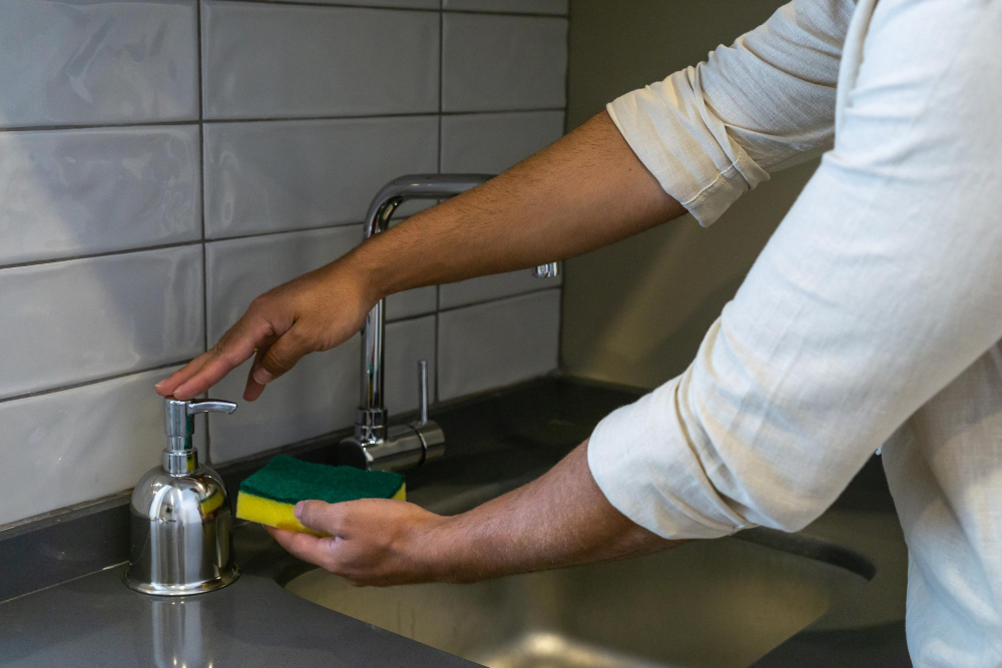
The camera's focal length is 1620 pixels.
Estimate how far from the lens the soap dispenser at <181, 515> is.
~1.31 meters

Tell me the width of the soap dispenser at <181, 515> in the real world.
~0.08 meters

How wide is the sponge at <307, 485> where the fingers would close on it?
~0.06 meters

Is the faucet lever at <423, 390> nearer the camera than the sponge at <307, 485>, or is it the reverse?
the sponge

